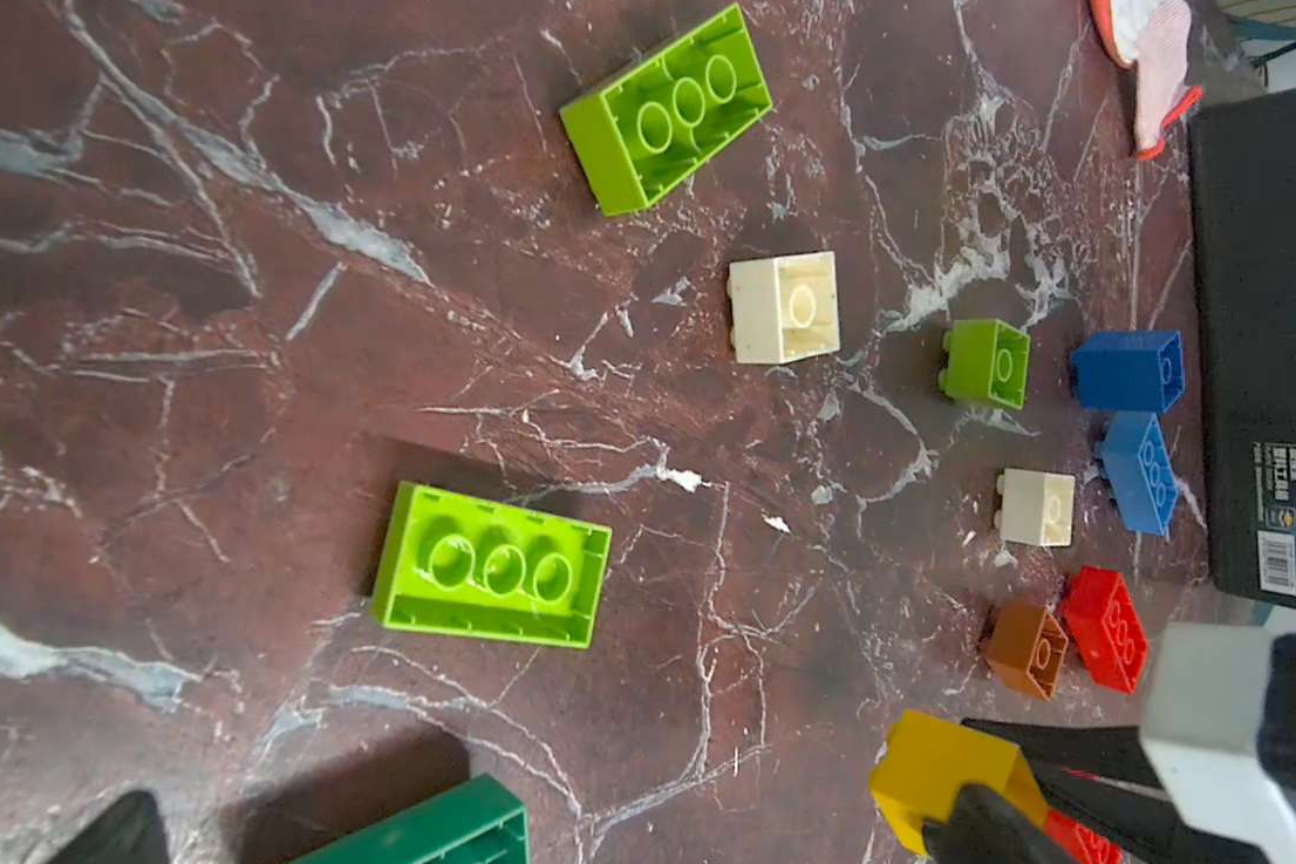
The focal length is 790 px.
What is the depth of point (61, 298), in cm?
15.7
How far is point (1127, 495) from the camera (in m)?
0.46
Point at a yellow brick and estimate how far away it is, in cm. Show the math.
Pixel: (934, 764)
Edge pixels: (872, 793), (1023, 757)
Span in the image = sqrt((1023 - 872)^2 + (793 - 757)^2) = 155 px
Real span ≈ 4.5 cm
Depth = focal length * real span / span in the image = 790 * 4.5 / 155 = 22.9 cm
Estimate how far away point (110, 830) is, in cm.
8.4
